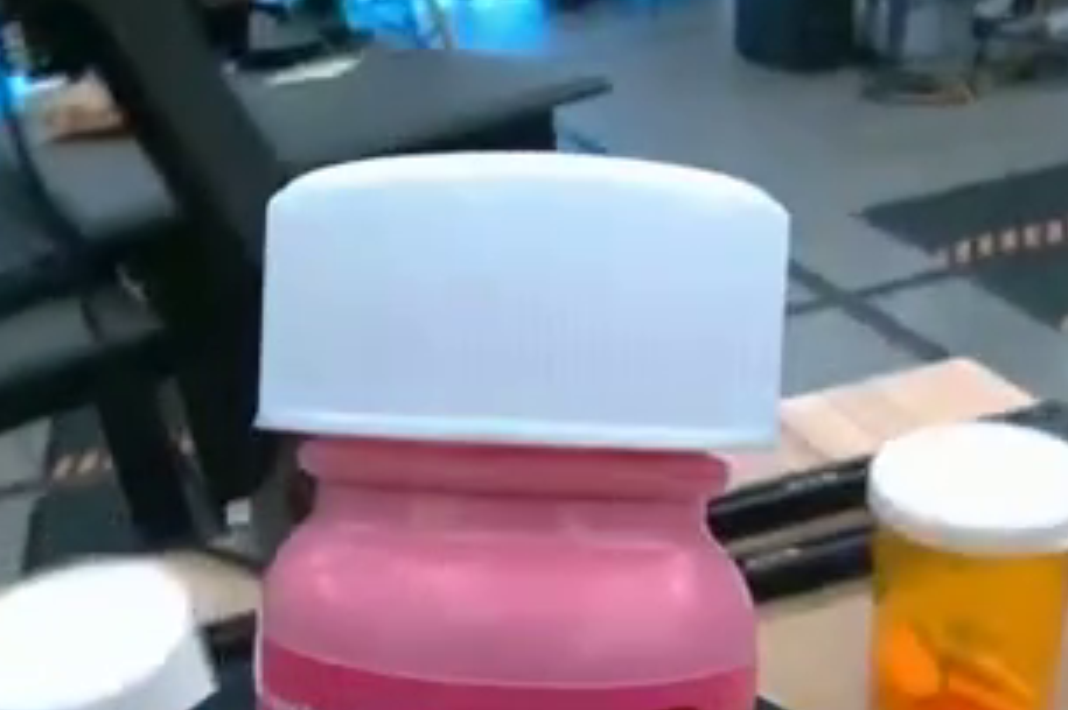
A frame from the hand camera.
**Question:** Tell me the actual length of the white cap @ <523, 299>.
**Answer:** Around 0.036 meters, longest side.

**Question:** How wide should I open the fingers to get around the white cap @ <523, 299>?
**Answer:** About 0.019 meters across.

